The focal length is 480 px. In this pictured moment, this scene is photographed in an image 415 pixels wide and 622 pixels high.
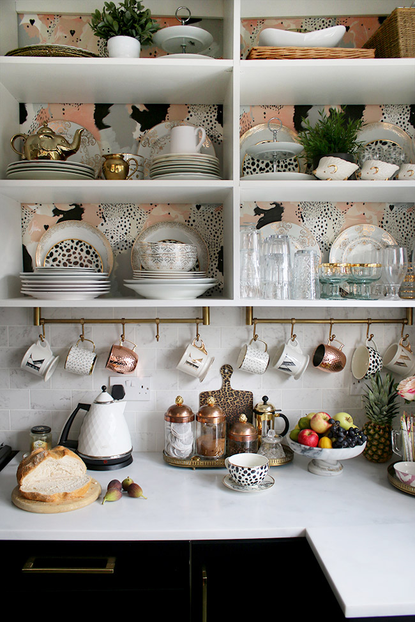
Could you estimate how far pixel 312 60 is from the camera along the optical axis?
4.86 ft

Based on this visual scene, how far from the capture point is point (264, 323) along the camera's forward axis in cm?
185

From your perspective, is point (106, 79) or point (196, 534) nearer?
point (196, 534)

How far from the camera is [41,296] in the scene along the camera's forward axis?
5.10 ft

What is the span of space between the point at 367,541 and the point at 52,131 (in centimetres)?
156

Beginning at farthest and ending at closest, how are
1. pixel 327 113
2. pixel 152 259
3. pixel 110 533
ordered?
pixel 327 113 → pixel 152 259 → pixel 110 533

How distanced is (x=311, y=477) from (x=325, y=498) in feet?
0.50

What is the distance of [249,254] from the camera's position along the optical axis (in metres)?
1.64

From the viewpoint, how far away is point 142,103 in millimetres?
1809

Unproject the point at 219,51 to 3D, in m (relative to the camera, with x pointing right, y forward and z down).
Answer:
(0.05, 1.79, -0.97)

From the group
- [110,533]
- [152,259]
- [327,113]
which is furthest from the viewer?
[327,113]

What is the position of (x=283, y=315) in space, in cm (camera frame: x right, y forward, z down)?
(29, 185, 2)

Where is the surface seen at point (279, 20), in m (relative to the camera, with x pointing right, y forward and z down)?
(0.27, 1.81, -1.10)

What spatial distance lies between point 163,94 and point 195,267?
24.8 inches

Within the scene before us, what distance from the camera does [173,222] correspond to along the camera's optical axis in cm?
183

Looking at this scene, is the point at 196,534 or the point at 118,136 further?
the point at 118,136

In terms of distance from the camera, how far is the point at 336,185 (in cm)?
153

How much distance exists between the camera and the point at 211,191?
5.17 feet

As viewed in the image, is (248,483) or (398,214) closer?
(248,483)

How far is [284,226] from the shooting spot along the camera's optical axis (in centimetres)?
184

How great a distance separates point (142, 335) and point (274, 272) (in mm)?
568

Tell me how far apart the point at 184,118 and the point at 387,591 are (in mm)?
1626

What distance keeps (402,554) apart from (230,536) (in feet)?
1.41
